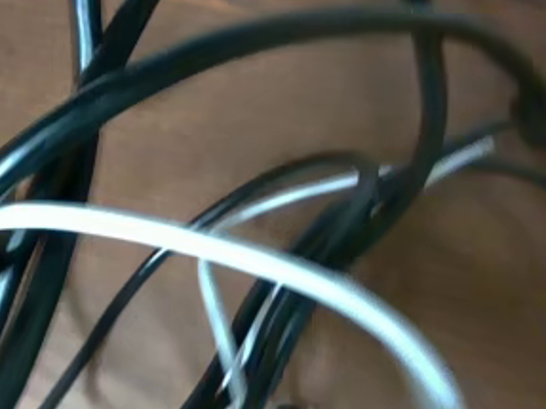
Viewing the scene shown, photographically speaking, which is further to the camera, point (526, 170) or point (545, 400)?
point (526, 170)

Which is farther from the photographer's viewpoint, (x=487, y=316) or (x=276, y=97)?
(x=276, y=97)

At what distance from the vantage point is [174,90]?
0.234 meters

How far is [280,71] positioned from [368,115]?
3.6cm

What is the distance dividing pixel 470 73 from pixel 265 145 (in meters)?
0.075

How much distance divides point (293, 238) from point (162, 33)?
0.318ft

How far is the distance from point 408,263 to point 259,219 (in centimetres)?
5.1

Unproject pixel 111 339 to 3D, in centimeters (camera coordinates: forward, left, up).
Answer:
(20.8, 5.6, -4.7)

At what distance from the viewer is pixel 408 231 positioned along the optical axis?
0.712ft

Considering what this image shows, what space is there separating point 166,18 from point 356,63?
0.075 m

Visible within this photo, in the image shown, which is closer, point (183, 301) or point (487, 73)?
point (183, 301)

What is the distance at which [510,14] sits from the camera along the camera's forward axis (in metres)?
0.238

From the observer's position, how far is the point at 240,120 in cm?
23.0

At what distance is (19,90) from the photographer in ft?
0.776

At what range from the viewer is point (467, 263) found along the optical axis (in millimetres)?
214

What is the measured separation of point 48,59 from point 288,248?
0.404 feet

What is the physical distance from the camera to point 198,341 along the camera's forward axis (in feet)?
0.681

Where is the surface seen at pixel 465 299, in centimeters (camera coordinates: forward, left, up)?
(21.0, -6.0, -3.1)

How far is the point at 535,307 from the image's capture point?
21.0 centimetres

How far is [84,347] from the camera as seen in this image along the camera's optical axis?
0.206m

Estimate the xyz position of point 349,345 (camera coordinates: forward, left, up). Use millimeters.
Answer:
(207, -24, -46)
